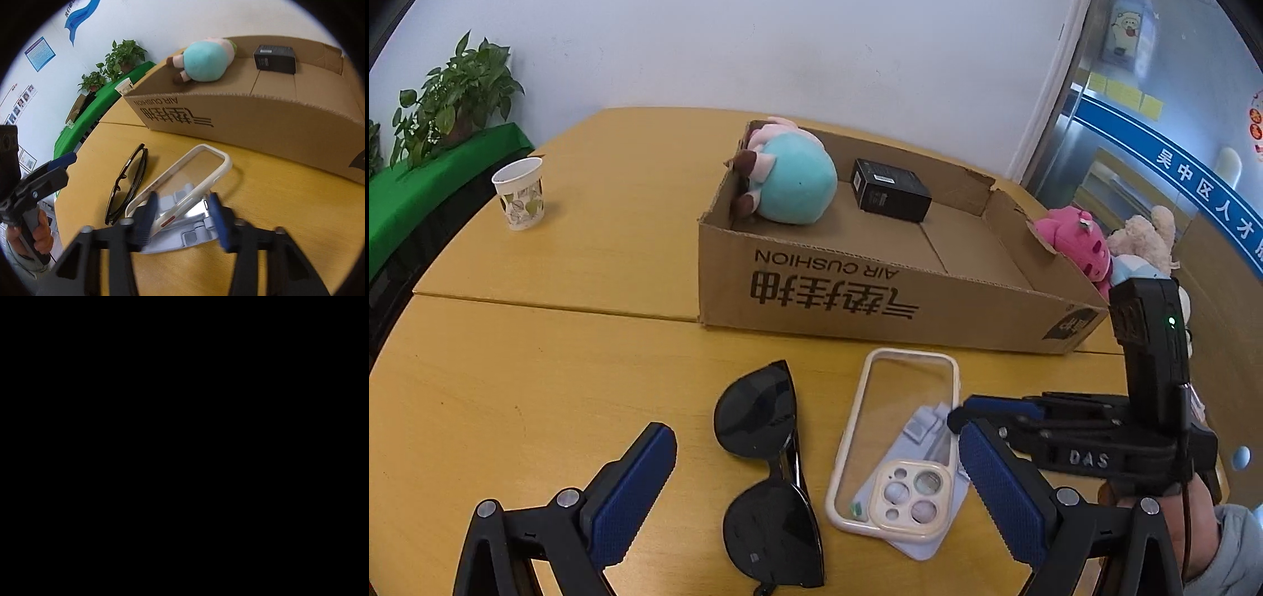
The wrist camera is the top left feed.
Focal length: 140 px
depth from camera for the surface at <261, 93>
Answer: The camera is 20.1 centimeters from the surface at <261, 93>.
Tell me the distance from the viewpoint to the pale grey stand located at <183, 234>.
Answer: Close to 12.9 centimeters.
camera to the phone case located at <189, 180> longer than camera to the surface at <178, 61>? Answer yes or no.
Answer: No.
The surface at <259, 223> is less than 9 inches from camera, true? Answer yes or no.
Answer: Yes.
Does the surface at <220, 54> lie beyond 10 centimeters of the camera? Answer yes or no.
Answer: Yes.
